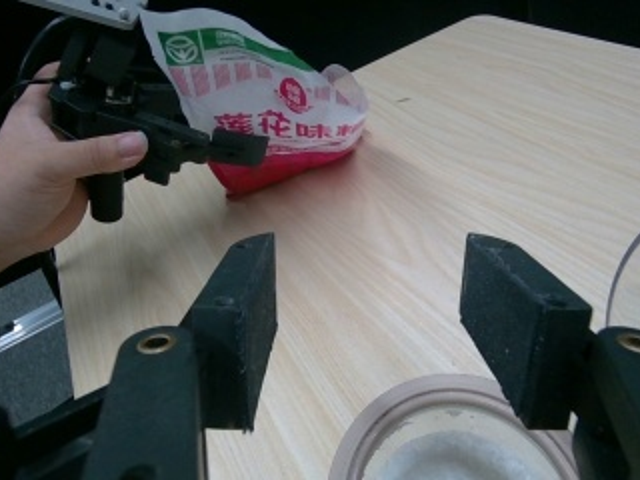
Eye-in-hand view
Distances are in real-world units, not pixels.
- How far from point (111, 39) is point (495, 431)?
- Roughly 278 mm
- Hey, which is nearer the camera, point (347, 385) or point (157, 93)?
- Point (347, 385)
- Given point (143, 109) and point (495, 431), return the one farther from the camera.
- Point (143, 109)
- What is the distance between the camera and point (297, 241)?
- Roughly 349 mm
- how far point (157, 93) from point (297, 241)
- Roughly 149 mm
